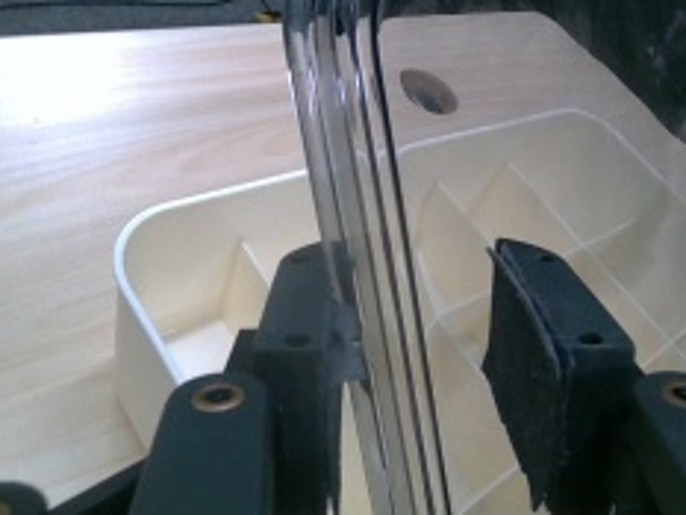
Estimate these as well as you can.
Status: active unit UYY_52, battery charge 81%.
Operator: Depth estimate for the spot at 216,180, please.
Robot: 33.6 centimeters
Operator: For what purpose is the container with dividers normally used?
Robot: Sorting and storing small items
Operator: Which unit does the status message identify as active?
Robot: The active unit is UYY_52.
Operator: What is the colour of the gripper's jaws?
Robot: Black
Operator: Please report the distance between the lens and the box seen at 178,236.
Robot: 22.6 centimeters
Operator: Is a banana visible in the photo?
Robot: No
